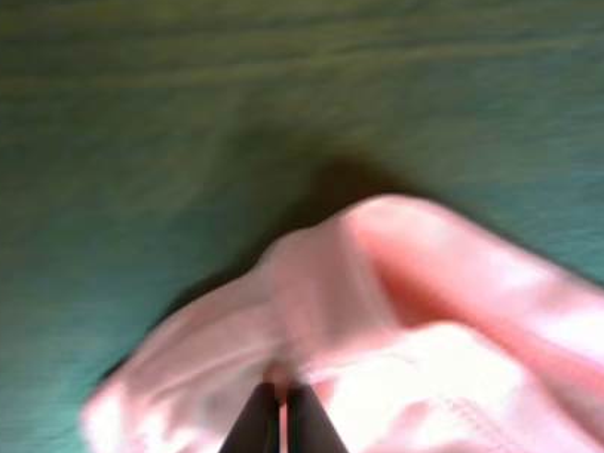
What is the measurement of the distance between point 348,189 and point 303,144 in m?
0.01

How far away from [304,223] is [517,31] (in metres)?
0.05

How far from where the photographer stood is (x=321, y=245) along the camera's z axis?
9.9 cm

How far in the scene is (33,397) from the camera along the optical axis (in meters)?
0.12

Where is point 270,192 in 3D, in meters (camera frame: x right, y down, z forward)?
(-0.007, -0.007, 0.101)

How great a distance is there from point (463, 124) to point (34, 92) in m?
0.09

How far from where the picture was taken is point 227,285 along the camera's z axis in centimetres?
10.5

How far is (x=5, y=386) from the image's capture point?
0.383ft

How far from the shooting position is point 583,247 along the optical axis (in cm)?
10.1

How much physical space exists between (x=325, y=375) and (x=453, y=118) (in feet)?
0.19

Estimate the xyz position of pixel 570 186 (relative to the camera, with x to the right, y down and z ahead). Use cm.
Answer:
(5.4, -0.8, 9.7)

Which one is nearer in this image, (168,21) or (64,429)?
(168,21)

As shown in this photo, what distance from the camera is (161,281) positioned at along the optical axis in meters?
0.11

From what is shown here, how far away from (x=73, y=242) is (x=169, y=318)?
1.08 inches

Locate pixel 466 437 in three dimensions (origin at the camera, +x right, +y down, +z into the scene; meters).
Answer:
(0.038, 0.048, 0.110)

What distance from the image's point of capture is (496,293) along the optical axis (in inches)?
4.01

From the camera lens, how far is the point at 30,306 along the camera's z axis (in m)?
0.11

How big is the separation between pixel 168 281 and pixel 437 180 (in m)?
0.06

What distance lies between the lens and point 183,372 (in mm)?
107

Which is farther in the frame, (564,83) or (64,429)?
(64,429)
